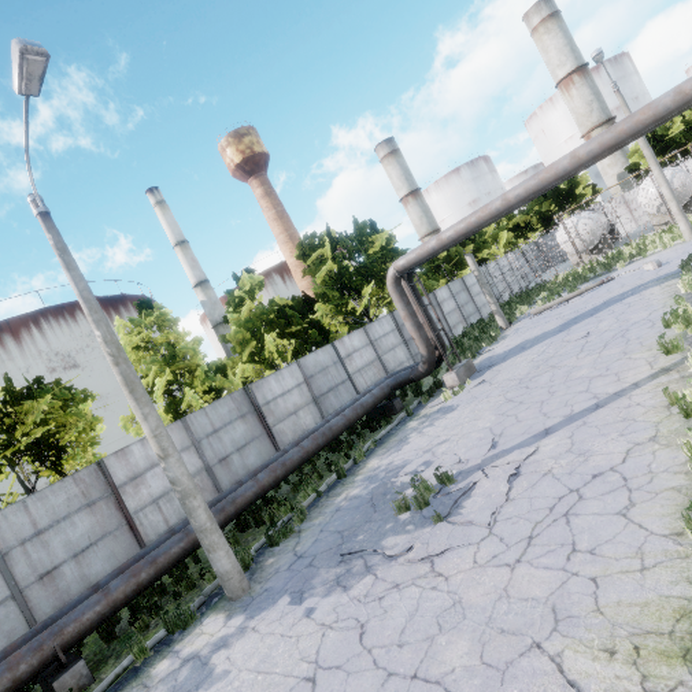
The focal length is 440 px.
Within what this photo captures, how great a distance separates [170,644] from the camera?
780 cm

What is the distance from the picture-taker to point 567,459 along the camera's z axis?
7763 mm

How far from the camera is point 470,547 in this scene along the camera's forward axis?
21.5ft

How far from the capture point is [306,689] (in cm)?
518

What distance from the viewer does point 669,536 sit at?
5.07 metres

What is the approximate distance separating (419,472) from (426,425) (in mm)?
3779

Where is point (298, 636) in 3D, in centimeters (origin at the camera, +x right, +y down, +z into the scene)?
(-72, 431, 630)

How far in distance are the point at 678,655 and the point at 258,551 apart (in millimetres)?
8483

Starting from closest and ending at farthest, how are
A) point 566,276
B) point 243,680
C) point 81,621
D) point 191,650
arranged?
1. point 243,680
2. point 191,650
3. point 81,621
4. point 566,276

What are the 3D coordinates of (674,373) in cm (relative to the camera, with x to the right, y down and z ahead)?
(644, 57, 916)

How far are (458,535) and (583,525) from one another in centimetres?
182

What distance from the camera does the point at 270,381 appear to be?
56.0ft

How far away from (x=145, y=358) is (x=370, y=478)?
10838 millimetres

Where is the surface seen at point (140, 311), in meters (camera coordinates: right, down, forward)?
(-8.46, -1.37, 17.43)

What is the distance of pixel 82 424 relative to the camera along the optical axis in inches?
577

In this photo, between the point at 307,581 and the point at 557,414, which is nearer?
the point at 307,581

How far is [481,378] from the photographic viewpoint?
16.5 m

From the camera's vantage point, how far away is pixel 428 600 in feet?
19.0

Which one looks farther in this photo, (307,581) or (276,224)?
(276,224)

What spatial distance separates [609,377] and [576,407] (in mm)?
1516

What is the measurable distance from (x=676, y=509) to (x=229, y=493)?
398 inches

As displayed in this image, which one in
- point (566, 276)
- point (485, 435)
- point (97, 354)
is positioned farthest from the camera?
point (97, 354)

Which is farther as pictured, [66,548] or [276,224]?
[276,224]
